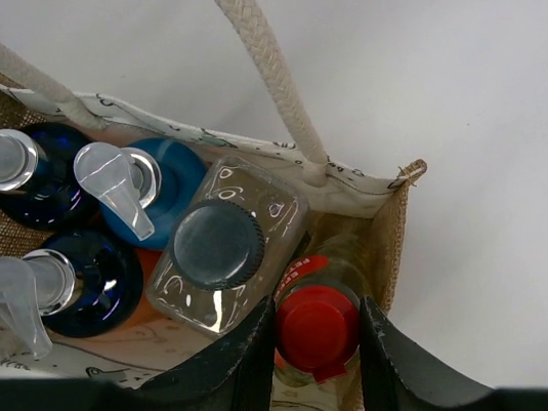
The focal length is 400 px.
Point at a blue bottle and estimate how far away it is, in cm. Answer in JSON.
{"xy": [144, 183], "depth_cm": 16.7}
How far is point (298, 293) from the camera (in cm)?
13.0
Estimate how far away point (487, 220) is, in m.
0.331
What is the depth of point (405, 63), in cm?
33.9
